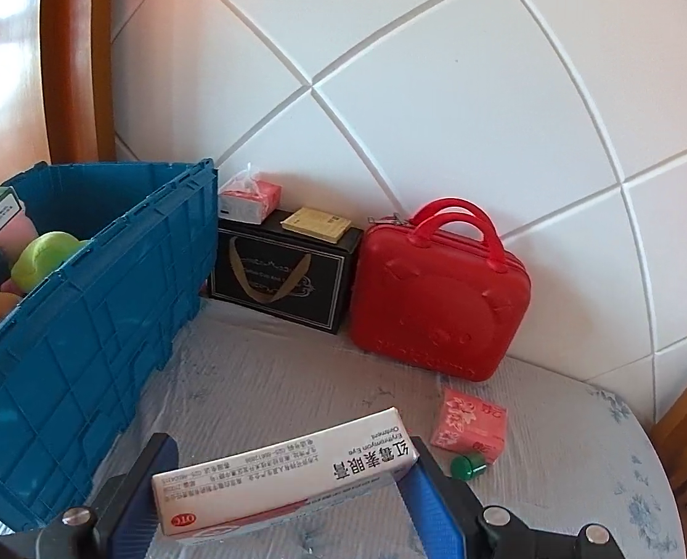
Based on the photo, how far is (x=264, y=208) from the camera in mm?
655

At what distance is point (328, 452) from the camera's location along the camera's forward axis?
0.090m

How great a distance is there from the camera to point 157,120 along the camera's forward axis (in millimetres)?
708

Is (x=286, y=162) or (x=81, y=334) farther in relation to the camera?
(x=286, y=162)

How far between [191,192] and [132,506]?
0.505 meters

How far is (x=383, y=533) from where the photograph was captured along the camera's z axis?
410 mm

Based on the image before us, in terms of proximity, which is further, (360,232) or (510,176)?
(360,232)

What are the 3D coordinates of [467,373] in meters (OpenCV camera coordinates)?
(0.229, 0.161, 0.646)

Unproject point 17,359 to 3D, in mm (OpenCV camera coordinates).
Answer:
(-244, 51, 203)

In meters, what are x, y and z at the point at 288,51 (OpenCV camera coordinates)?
(-0.081, -0.421, 0.597)

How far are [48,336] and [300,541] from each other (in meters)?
0.372

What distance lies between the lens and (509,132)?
58.4 cm

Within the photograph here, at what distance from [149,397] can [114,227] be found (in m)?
0.305

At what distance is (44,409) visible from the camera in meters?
0.232

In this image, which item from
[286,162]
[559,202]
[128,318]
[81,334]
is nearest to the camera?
[81,334]

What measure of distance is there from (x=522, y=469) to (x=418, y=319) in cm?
31.4

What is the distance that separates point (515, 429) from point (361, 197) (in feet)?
1.681

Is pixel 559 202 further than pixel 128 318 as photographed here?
Yes

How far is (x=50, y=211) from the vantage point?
604 mm

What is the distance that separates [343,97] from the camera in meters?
0.626

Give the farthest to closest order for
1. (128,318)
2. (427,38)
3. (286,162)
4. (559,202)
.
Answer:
(286,162), (559,202), (427,38), (128,318)

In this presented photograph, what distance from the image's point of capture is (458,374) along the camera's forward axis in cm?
65.9

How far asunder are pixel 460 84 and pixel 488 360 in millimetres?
474
